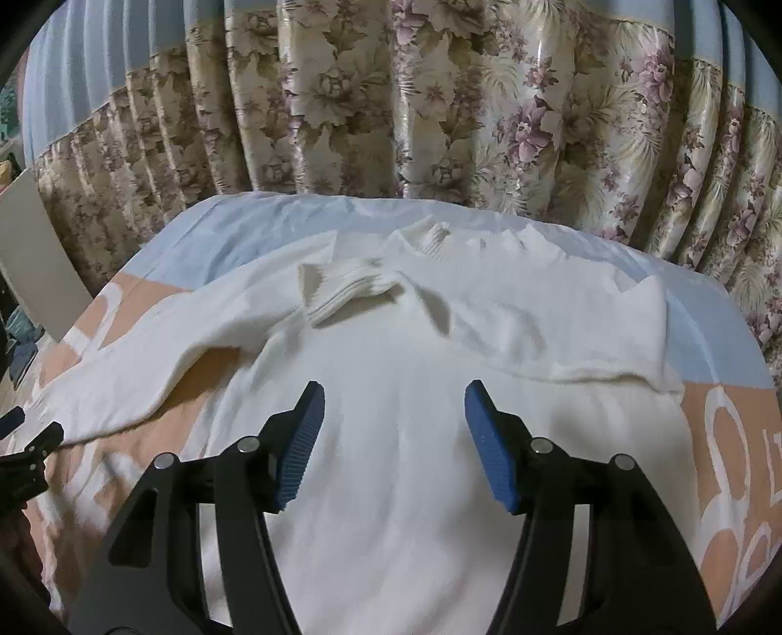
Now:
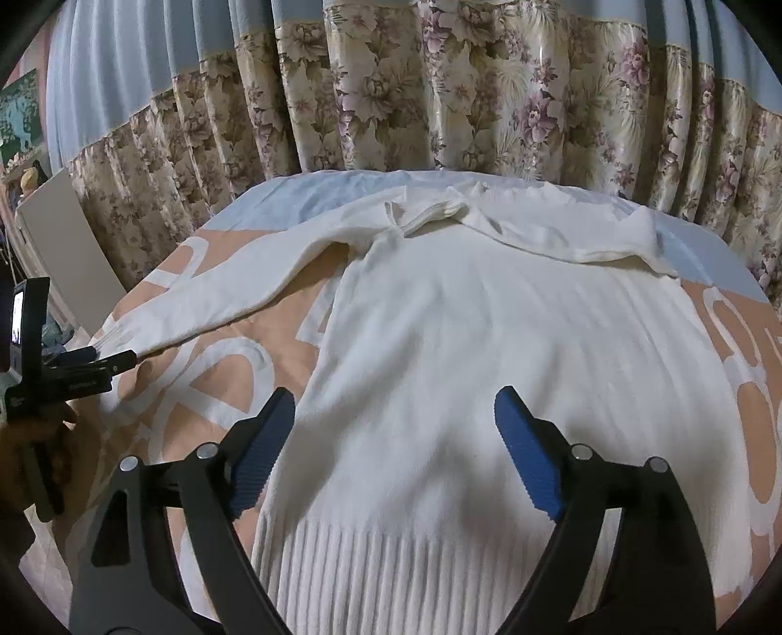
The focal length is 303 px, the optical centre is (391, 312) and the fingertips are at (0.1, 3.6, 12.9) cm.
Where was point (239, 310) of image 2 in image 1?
[126, 420]
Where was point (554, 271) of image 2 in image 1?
[514, 397]
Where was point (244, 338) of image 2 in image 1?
[131, 460]
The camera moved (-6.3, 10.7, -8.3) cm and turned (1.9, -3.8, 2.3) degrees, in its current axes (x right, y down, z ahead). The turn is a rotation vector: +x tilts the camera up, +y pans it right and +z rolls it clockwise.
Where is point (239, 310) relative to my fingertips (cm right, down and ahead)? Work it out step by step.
Same point in image 1: (126, 420)
Lens distortion: too large to triangulate
Depth ≈ 26.3 cm
Right of the camera ≈ -14.5 cm
Down from the camera ≈ -0.2 cm
Offset = (right, down, depth) − fingertips = (-14.5, -0.2, 26.3) − (0.1, 3.6, 12.9) = (-14.6, -3.8, 13.4) cm
Is that point where the fingertips would close? no
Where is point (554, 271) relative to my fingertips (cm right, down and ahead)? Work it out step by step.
Same point in image 1: (514, 397)
Lens distortion: too large to triangulate
Depth ≈ 26.0 cm
Right of the camera ≈ 15.8 cm
Down from the camera ≈ -4.0 cm
Offset = (right, down, depth) − fingertips = (15.8, -4.0, 26.0) − (0.1, 3.6, 12.9) = (15.7, -7.6, 13.1) cm
Is that point where the fingertips would close? no
